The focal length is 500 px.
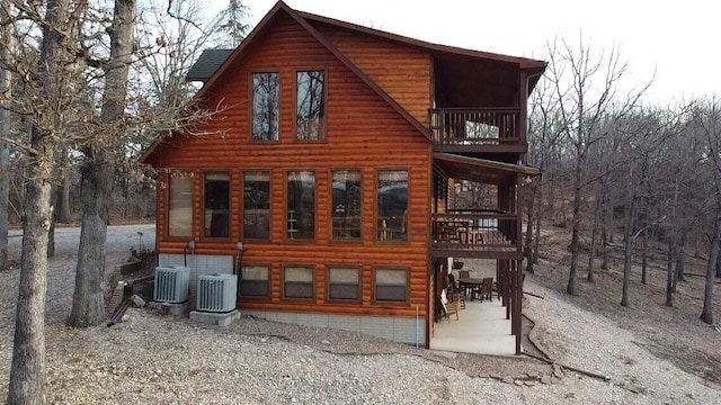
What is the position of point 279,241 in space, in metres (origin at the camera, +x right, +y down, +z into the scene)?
(-1.99, 0.96, 12.23)

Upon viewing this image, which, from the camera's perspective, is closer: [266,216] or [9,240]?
[266,216]

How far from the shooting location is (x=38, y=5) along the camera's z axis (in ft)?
18.6

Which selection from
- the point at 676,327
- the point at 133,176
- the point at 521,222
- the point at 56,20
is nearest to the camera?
the point at 56,20

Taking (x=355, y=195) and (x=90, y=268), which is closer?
(x=90, y=268)

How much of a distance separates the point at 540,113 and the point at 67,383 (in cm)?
3299

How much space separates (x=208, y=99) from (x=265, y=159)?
82.2 inches

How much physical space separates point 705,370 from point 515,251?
7.78 m

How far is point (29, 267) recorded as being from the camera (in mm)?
5824

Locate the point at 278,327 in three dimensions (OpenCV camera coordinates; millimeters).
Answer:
(-1892, 2910, 11484)

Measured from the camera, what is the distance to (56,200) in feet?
112

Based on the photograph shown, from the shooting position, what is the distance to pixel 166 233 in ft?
41.7

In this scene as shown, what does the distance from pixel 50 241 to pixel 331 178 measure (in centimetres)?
1268

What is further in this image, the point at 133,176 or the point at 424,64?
the point at 424,64

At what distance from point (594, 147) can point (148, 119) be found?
28.4 metres

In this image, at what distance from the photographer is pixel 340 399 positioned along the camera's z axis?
25.3 feet

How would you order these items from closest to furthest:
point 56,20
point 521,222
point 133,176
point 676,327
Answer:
1. point 56,20
2. point 133,176
3. point 521,222
4. point 676,327

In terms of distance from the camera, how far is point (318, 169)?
39.6ft

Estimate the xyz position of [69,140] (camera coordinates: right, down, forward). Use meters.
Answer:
(-3.55, -0.76, 6.04)

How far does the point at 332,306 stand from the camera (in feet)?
39.4

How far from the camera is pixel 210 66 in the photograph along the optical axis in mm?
15188

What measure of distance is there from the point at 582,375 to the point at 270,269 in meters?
7.52

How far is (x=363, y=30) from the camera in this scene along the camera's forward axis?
12195 mm
